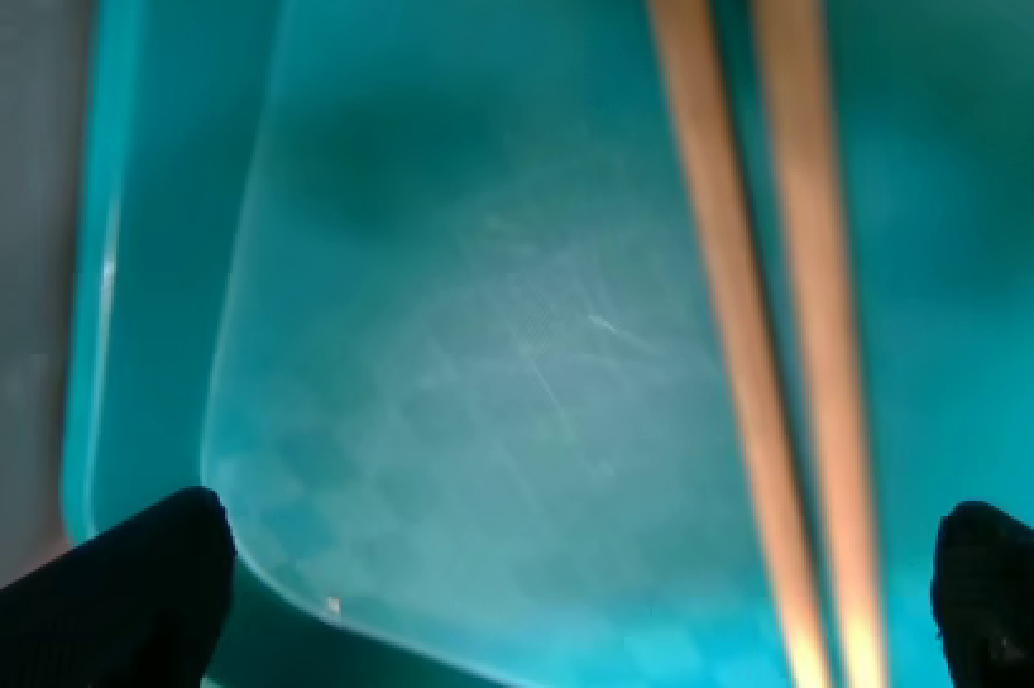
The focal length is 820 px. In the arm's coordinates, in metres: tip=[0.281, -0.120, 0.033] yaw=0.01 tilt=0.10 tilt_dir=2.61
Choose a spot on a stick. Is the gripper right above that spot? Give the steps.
Stick: pixel (739, 330)
Where the gripper would land: (600, 368)
Error right in the picture ≈ 0.021 m
Error up in the picture ≈ 0.009 m
Picture right, in the arm's axes = (cos(yaw), sin(yaw)) = (cos(0.01), sin(0.01)) = (1.000, 0.010)
Picture up, in the arm's axes = (-sin(yaw), cos(yaw)) = (-0.010, 1.000)
Move = error right × picture right + error up × picture up = 0.021 × (1.000, 0.010) + 0.009 × (-0.010, 1.000) = (0.021, 0.009) m
Goal = tip + move = (0.281, -0.120) + (0.021, 0.009) = (0.302, -0.111) m
Distance to move = √(0.021² + 0.009²) = 0.023 m
Lined up (within 0.02 m)? 0.023 ≥ 0.02, so no
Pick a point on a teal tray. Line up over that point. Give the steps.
Teal tray: pixel (395, 327)
Where the gripper would land: (600, 368)
Error right in the picture ≈ -0.032 m
Error up in the picture ≈ 0.005 m
Picture right, in the arm's axes = (cos(yaw), sin(yaw)) = (cos(0.01), sin(0.01)) = (1.000, 0.010)
Picture up, in the arm's axes = (-sin(yaw), cos(yaw)) = (-0.010, 1.000)
Move = error right × picture right + error up × picture up = -0.032 × (1.000, 0.010) + 0.005 × (-0.010, 1.000) = (-0.032, 0.005) m
Goal = tip + move = (0.281, -0.120) + (-0.032, 0.005) = (0.249, -0.115) m
Distance to move = √((-0.032)² + 0.005²) = 0.032 m
Lined up already (within 0.02 m)? 0.032 ≥ 0.02, so no
